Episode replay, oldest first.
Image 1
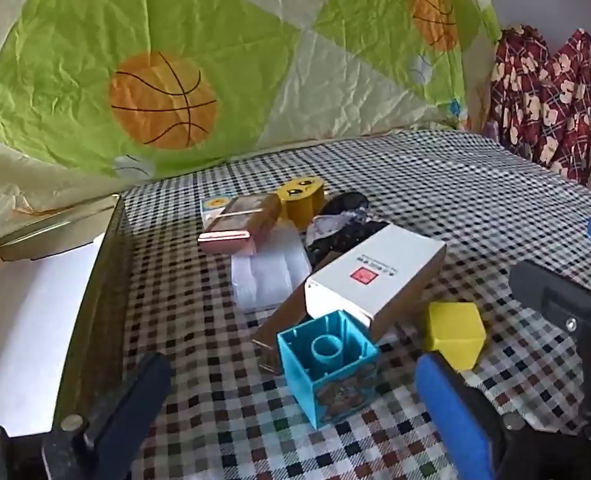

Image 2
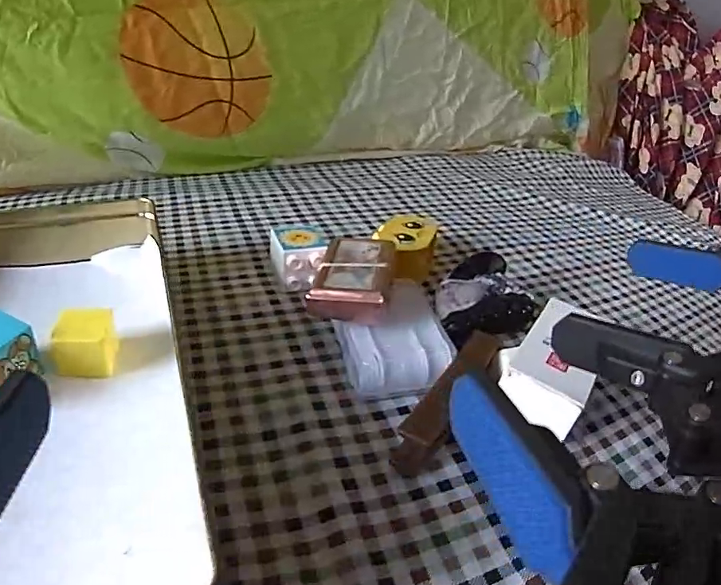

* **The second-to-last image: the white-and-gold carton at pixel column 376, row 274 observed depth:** 184mm.
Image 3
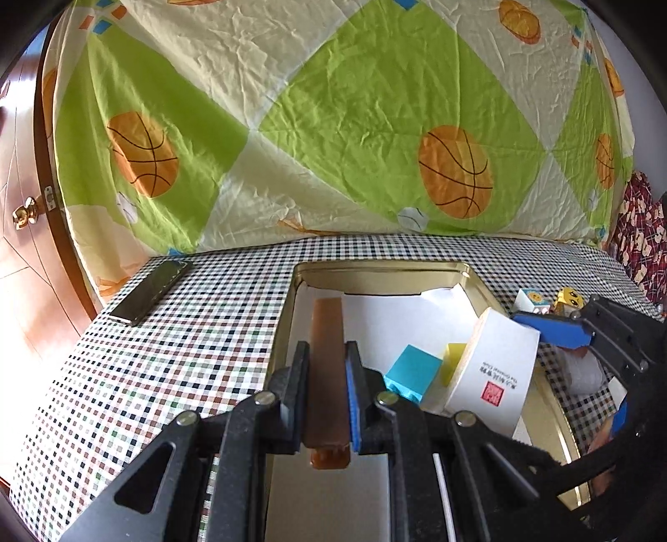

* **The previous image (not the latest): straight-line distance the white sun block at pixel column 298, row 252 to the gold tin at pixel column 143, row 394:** 139mm.
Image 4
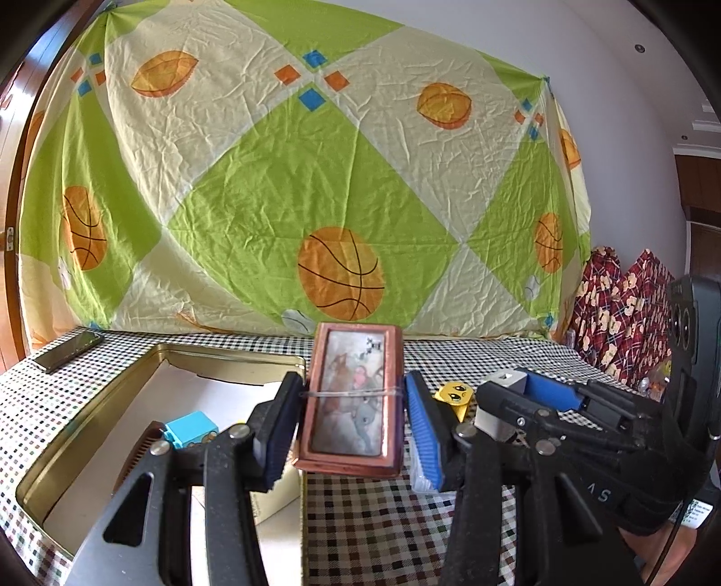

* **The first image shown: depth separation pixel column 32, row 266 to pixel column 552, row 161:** 354mm.
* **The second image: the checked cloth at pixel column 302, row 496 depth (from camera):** 190mm.
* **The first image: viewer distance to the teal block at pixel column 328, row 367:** 143mm.
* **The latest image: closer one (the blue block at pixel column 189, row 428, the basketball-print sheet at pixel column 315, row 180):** The blue block.
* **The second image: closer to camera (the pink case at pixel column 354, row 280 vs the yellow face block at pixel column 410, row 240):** The pink case.
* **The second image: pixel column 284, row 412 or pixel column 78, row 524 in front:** Pixel column 78, row 524.
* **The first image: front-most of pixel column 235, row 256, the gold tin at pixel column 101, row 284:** The gold tin at pixel column 101, row 284.
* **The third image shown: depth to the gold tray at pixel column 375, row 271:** 280mm.
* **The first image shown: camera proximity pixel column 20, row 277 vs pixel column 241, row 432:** Pixel column 241, row 432.
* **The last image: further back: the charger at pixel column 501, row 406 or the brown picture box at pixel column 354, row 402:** The charger.
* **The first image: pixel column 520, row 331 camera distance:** 187mm.
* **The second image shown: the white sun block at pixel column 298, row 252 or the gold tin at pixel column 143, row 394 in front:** The gold tin.
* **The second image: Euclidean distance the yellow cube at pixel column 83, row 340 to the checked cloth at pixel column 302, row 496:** 127mm.
